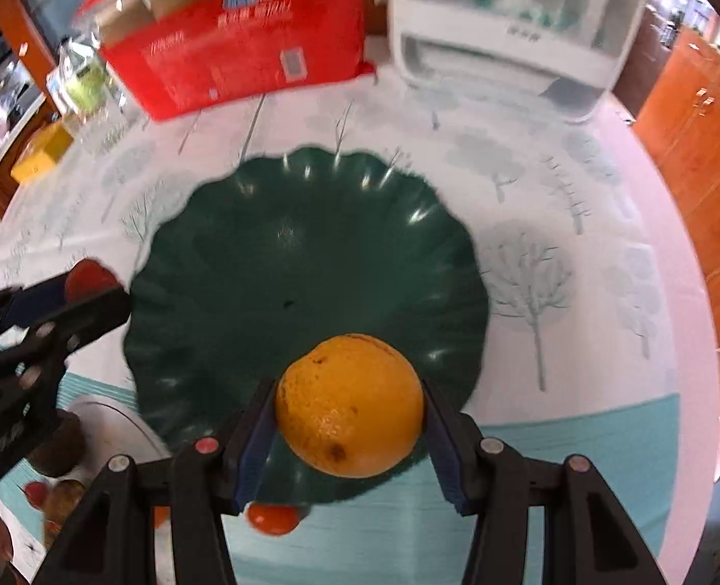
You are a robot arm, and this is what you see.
Prompt: Give the 3D distance separating pixel 463,393 and pixel 537,301. (in cm) Roughly is fine. Format: JSON
Response: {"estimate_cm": 10}

Prompt: Which is the closer of the two, pixel 263,356 or pixel 463,393? Format: JSON
Response: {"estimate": "pixel 463,393"}

Prompt: What distance separates pixel 341,51 from the camera? (in cm) Roughly is fine. Format: JSON
Response: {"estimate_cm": 26}

Prompt: Ranking pixel 536,534 and pixel 506,171 by distance from the camera, which comes out farther? Format: JSON
Response: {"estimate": "pixel 506,171"}

Prompt: How far is pixel 341,51 to pixel 506,171? (in cm) Roughly is fine. Format: JSON
Response: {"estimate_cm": 21}

Prompt: Does pixel 91,226 or pixel 537,301 sit farther from the camera? Format: JSON
Response: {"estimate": "pixel 91,226"}

Prompt: Say how far pixel 263,356 is from pixel 536,534. (in cm) Roughly is fine. Format: JSON
Response: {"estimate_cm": 22}

